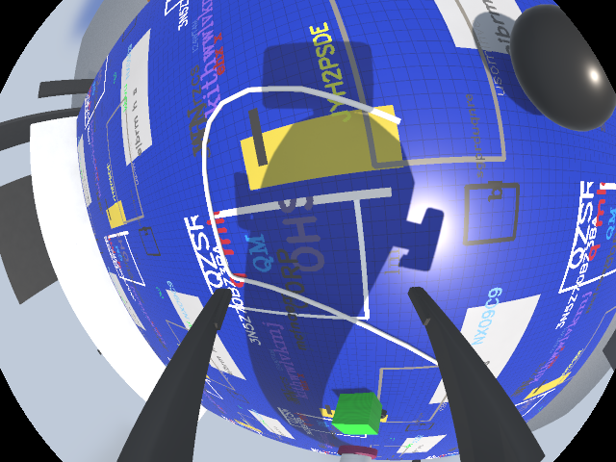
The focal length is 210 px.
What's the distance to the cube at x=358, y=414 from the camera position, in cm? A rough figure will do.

Approx. 15 centimeters.

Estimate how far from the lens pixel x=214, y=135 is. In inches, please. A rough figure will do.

Approx. 5 inches.

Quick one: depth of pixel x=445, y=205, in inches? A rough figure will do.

Approx. 4 inches.

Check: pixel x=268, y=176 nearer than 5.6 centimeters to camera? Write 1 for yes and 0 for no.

0

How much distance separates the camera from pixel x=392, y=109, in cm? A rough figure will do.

Approx. 9 centimeters.

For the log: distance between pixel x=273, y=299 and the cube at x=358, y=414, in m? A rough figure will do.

Approx. 0.15 meters.

